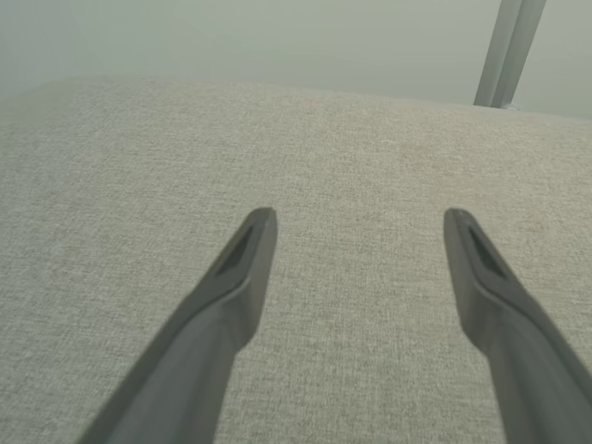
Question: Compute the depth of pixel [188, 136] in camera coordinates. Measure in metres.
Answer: 0.315 metres.

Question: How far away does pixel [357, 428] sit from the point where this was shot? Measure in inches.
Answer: 6.3 inches.

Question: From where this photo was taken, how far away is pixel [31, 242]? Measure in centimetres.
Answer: 23.3 centimetres.

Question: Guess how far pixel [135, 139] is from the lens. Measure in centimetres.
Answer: 31.3 centimetres.

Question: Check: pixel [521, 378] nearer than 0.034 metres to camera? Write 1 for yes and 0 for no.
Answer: 0

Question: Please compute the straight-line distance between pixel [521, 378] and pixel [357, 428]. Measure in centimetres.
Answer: 10.7 centimetres.

